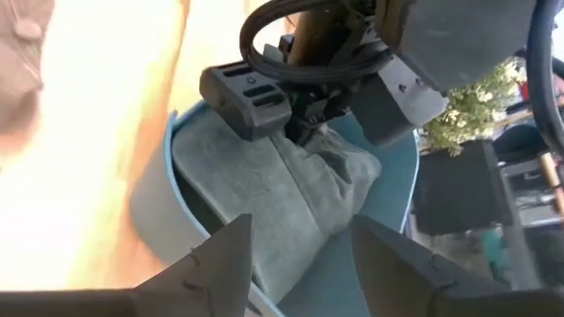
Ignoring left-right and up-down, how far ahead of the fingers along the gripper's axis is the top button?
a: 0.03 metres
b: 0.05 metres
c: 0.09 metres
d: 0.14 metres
d
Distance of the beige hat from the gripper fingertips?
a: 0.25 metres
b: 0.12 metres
a
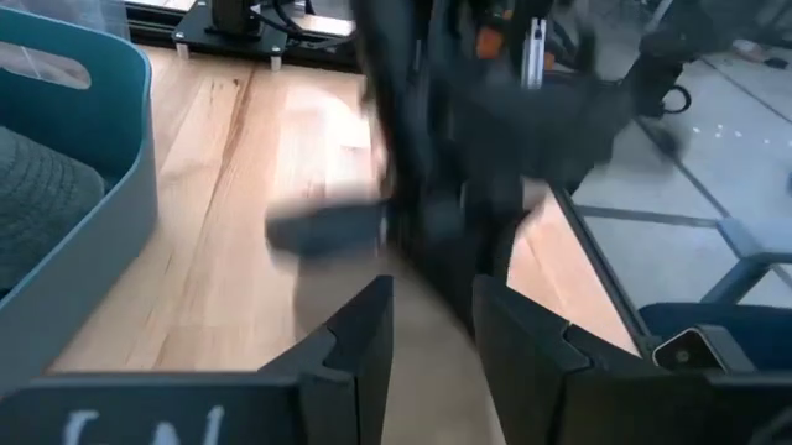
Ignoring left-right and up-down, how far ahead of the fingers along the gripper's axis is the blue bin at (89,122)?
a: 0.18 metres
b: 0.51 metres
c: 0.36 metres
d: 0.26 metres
a
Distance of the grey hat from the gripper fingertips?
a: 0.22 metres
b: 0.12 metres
a
